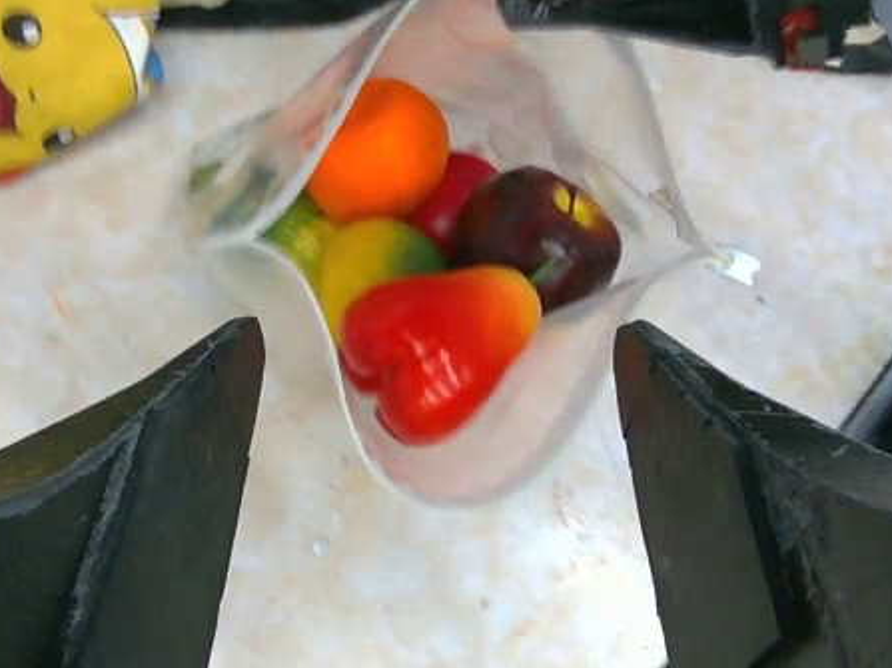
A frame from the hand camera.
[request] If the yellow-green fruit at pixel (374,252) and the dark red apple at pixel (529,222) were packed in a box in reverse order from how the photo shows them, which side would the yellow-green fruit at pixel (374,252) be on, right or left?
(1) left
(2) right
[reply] 2
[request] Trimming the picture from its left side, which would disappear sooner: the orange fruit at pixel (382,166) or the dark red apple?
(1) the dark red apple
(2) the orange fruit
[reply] 2
